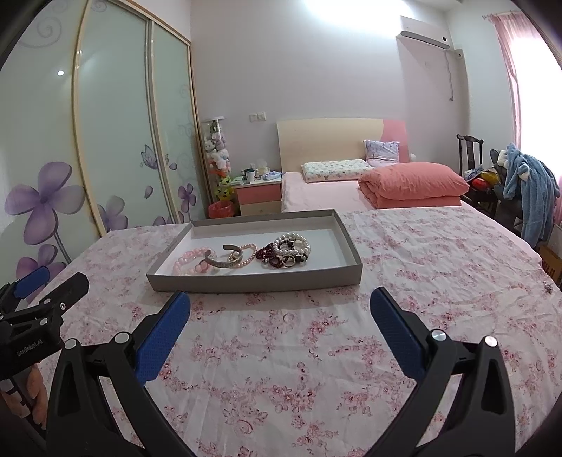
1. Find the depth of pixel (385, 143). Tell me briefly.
The distance from the camera to pixel (385, 143) is 201.0 centimeters.
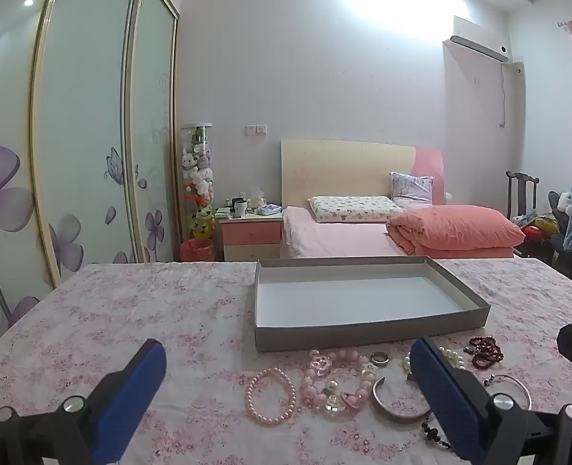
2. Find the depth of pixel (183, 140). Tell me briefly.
The distance from the camera to pixel (183, 140) is 212.3 centimeters.
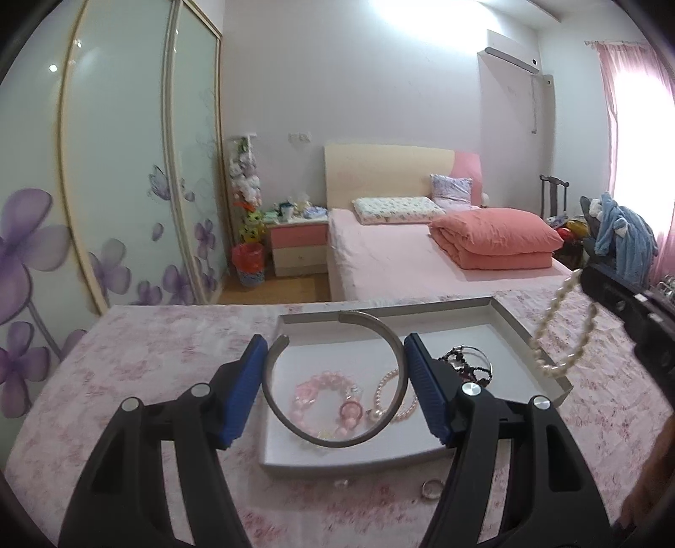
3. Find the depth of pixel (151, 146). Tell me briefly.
The distance from the camera to pixel (151, 146) is 94.9 centimeters.
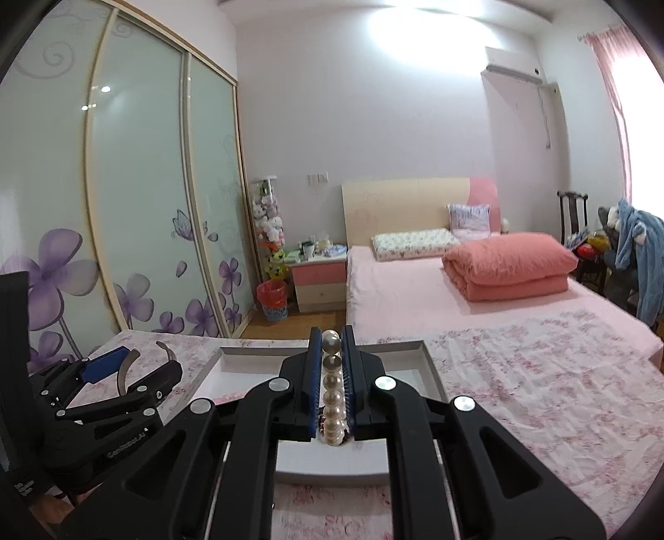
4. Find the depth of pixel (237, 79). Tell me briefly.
The distance from the camera to pixel (237, 79) is 190.7 centimeters.
